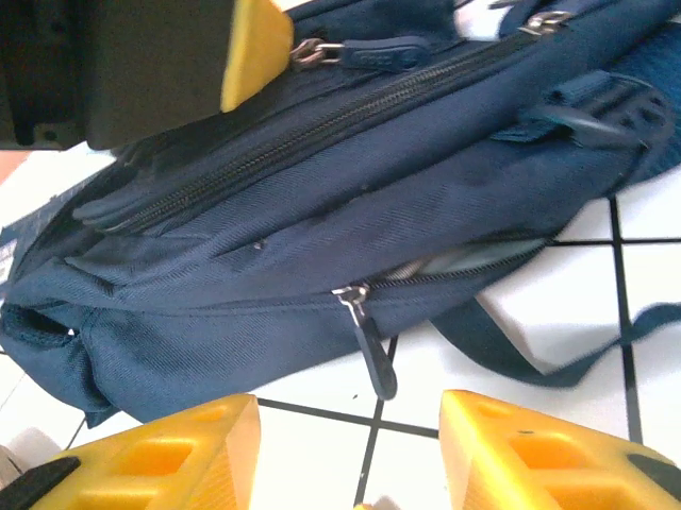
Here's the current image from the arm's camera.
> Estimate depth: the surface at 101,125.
106 mm
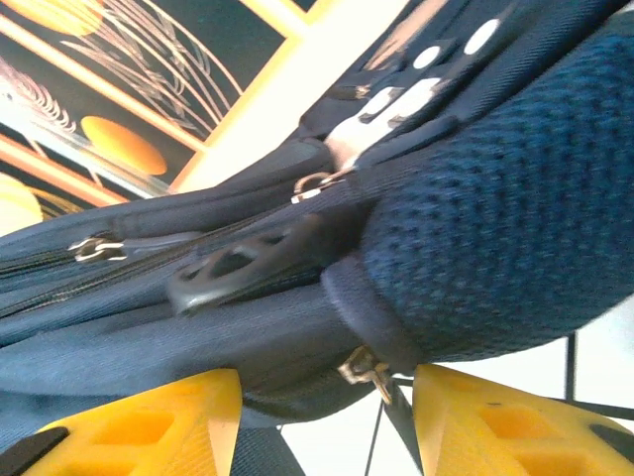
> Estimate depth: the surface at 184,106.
617 mm
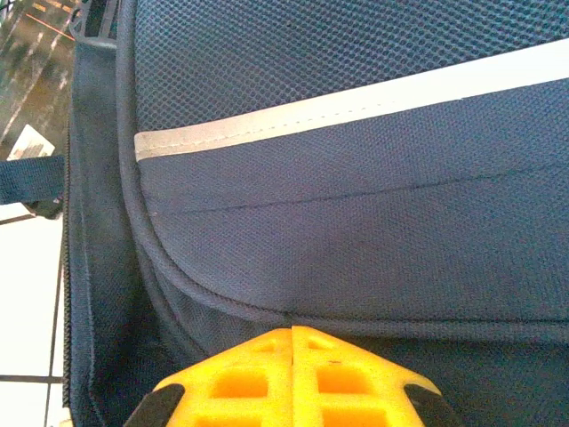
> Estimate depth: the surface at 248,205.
100 mm
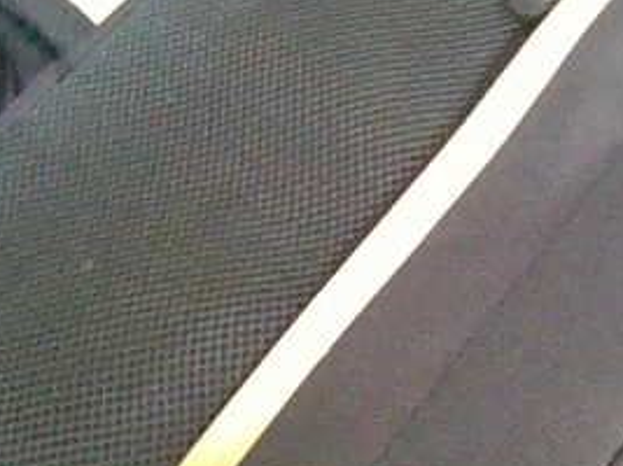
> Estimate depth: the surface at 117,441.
178 mm
